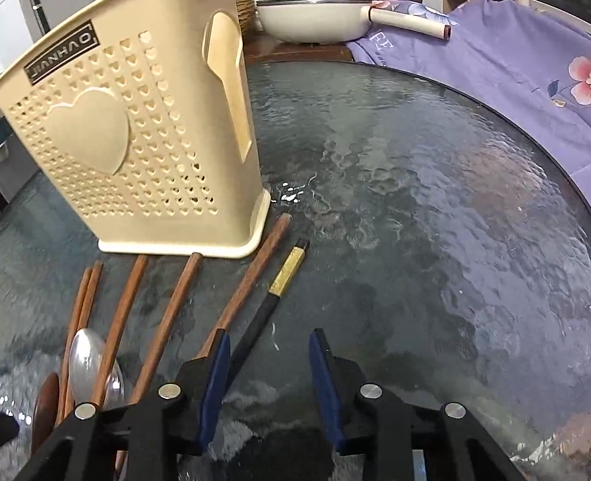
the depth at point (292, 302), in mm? 153 millimeters
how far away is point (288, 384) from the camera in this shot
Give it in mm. 123 millimeters
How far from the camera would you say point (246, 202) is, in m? 0.159 meters
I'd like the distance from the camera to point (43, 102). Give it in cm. 8.9 centimeters
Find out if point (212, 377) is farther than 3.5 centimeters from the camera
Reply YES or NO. YES
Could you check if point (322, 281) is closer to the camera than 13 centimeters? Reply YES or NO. NO
